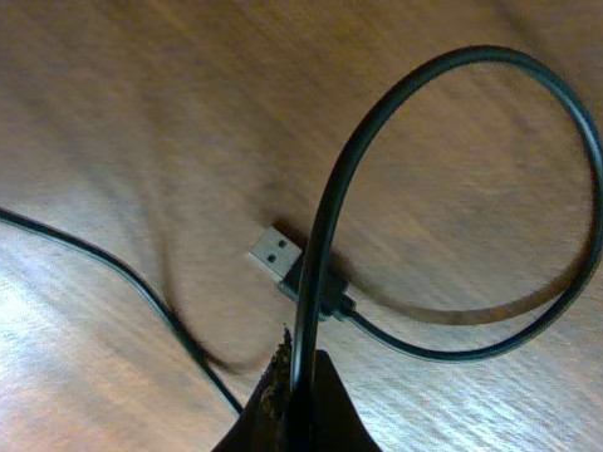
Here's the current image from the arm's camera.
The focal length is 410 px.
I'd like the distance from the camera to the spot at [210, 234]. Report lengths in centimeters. 13 centimetres
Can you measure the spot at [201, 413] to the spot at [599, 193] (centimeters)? 15 centimetres
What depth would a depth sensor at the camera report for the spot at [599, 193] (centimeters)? 11 centimetres
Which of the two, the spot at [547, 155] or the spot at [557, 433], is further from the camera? The spot at [557, 433]
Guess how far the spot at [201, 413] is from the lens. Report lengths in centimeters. 15 centimetres
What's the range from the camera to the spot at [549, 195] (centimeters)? 11 centimetres
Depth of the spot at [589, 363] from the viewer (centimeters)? 13 centimetres
